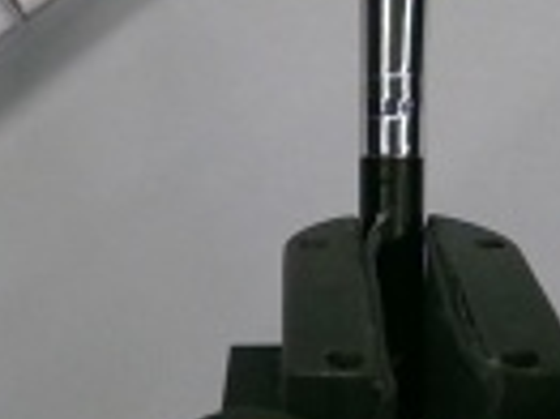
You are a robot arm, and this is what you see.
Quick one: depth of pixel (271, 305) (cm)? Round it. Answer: 18 centimeters
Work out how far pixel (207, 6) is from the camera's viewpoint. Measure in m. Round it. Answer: 0.21 meters
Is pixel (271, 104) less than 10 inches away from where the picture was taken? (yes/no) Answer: Yes
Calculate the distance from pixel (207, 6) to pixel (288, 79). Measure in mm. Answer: 26 millimeters
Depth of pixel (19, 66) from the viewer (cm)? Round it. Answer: 21 centimeters
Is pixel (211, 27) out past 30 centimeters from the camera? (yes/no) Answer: No
